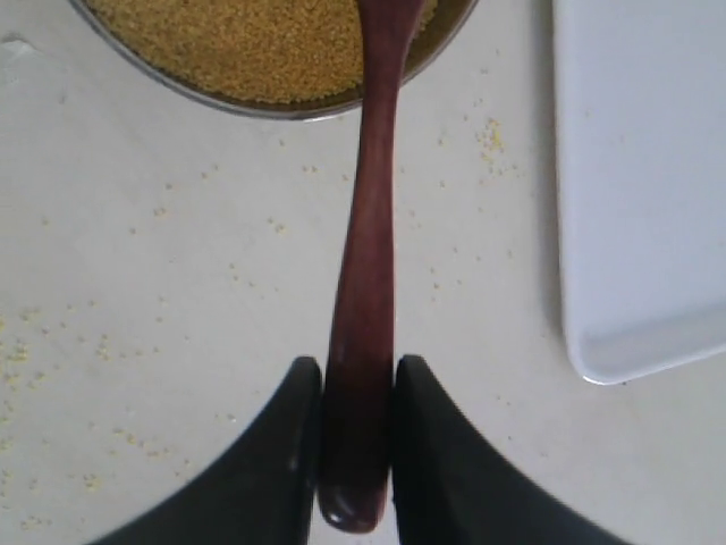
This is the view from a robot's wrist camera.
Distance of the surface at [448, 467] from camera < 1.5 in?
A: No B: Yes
A: No
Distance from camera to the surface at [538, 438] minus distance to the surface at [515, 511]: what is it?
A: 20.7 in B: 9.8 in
B: 9.8 in
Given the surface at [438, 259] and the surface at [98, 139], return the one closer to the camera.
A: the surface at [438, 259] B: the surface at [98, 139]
B: the surface at [98, 139]
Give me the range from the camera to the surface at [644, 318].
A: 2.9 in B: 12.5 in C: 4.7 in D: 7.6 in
B: 12.5 in
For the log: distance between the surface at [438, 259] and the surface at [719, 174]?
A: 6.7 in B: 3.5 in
A: 6.7 in
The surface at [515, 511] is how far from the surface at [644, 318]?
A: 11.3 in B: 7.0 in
A: 11.3 in
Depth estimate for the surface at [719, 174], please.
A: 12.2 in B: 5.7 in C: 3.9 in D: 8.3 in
A: 12.2 in
